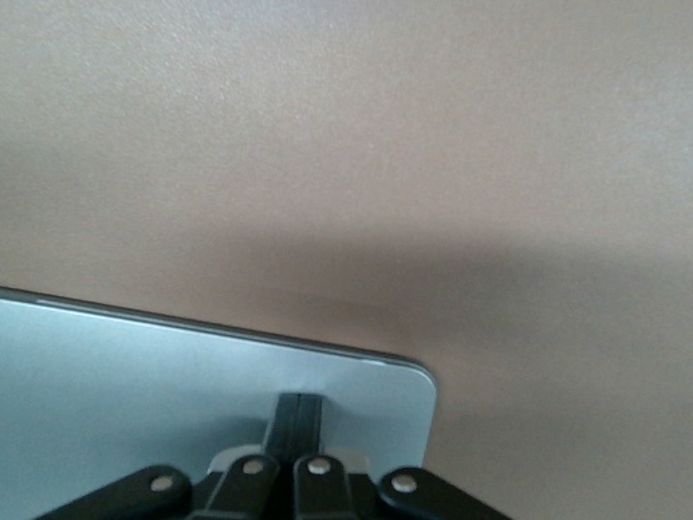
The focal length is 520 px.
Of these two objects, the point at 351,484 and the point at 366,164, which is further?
the point at 366,164

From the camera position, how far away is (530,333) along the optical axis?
0.559 feet

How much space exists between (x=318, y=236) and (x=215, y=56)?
0.062m

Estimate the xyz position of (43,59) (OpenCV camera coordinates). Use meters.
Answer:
(-0.090, -0.059, 0.148)

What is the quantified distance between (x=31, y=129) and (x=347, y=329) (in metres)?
0.114

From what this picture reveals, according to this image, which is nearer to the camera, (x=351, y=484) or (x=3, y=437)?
(x=351, y=484)

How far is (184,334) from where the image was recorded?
0.517 feet

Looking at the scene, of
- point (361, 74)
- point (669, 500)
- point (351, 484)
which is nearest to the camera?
point (351, 484)

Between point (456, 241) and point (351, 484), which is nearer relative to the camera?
point (351, 484)

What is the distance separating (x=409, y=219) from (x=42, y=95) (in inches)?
4.61

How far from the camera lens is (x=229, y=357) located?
0.159 m

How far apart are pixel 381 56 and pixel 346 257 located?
6.2 centimetres

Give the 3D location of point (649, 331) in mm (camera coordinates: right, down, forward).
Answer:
(99, 23, 172)

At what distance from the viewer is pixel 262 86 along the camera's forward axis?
15.3 cm

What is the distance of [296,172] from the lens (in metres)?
0.158

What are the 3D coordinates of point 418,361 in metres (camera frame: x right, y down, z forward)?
(0.023, 0.033, 0.170)

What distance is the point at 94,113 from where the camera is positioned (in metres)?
0.152

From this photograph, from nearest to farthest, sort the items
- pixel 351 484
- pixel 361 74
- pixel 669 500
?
1. pixel 351 484
2. pixel 361 74
3. pixel 669 500

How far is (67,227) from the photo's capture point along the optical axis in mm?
158

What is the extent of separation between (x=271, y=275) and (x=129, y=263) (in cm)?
4.4

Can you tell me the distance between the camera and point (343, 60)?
15.2cm

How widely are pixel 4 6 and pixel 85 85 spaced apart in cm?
3.1

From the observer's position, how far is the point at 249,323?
0.543 feet
